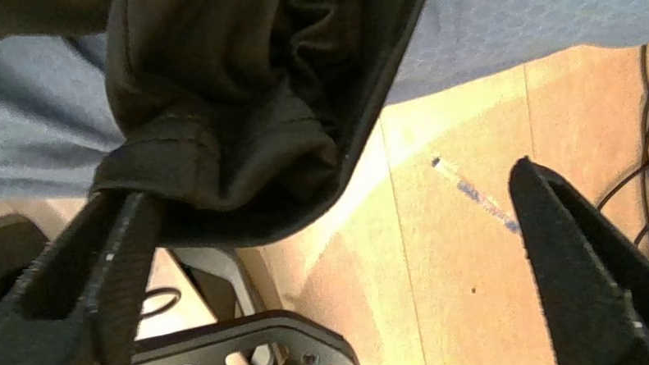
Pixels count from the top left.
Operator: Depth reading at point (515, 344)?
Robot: 816 millimeters.
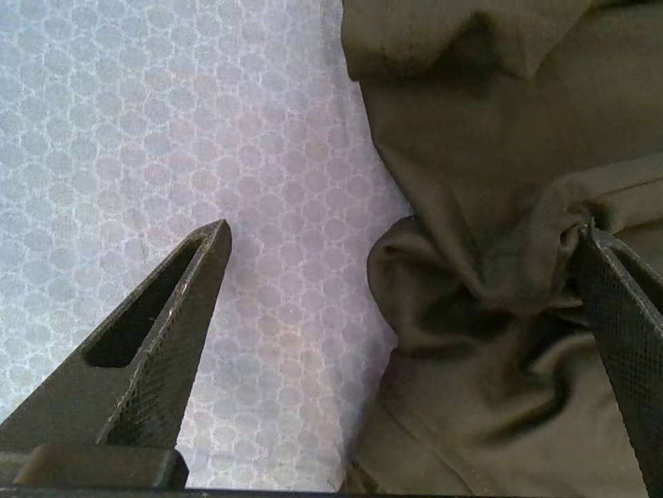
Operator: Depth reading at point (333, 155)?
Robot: 139 millimeters.
